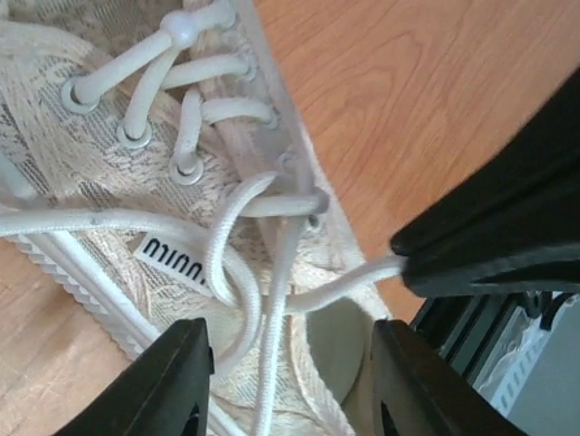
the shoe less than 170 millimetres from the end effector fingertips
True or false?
True.
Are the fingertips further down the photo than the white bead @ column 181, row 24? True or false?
True.
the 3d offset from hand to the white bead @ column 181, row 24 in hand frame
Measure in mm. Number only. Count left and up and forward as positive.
(28, 50, 58)
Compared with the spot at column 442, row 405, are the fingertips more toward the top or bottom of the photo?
Top.
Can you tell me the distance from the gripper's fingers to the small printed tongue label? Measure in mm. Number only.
50
